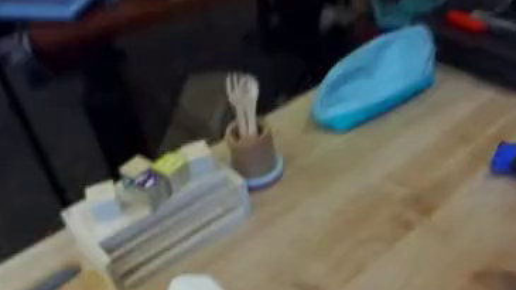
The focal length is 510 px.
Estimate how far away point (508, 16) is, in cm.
84.6
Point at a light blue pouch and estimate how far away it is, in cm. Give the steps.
Location: (385, 72)
Edge pixels: (359, 48), (389, 109)
Span in the image = sqrt((389 - 359)^2 + (109 - 48)^2) = 68 px
Actual span: about 10.2 cm
Distance = focal length * actual span / span in the image = 510 * 10.2 / 68 = 76.5 cm
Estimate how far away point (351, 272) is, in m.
0.56
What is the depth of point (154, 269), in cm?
57.7
